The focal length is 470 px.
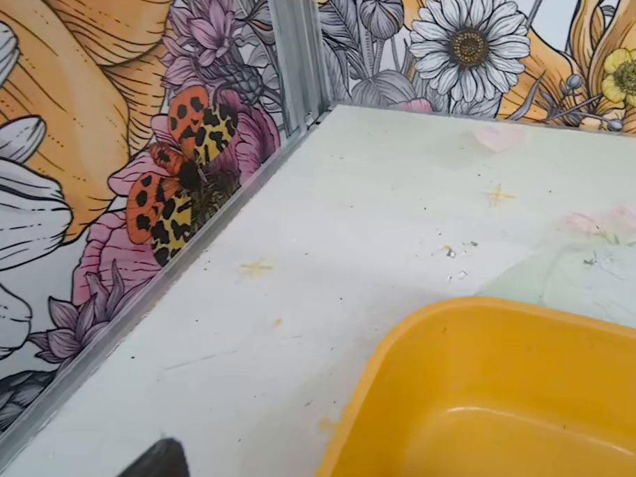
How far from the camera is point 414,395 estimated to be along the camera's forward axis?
8.57 inches

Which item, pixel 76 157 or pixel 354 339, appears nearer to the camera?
pixel 354 339

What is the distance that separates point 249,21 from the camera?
1.583ft

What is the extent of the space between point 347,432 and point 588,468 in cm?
11.8

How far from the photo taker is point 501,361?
0.696 feet

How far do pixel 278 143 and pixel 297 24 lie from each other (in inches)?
5.03

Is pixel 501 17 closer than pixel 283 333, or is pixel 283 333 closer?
pixel 283 333

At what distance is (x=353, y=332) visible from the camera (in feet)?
0.959

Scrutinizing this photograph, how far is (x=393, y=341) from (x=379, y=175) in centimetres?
23.9

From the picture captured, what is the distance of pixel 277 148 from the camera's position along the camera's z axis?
56.6 centimetres

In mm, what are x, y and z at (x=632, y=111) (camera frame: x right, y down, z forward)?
(325, -123, 424)

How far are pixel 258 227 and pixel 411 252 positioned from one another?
12.4 centimetres

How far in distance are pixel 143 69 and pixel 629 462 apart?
39.3 centimetres

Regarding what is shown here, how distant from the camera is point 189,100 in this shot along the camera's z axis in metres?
0.432

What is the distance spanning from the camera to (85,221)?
36.9 cm

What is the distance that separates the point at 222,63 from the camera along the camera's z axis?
18.15 inches

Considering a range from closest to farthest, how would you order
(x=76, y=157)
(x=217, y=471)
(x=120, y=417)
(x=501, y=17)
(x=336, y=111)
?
1. (x=217, y=471)
2. (x=120, y=417)
3. (x=76, y=157)
4. (x=501, y=17)
5. (x=336, y=111)

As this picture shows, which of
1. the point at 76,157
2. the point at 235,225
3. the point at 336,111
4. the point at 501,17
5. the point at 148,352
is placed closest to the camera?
the point at 148,352

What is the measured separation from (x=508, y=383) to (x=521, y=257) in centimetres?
12.3

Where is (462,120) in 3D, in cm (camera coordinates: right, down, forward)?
(15.3, -11.7, 47.1)

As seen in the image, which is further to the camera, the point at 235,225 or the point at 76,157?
the point at 235,225

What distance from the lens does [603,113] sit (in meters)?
0.440

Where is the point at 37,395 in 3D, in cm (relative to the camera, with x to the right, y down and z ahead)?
(-17.7, 9.4, 36.5)
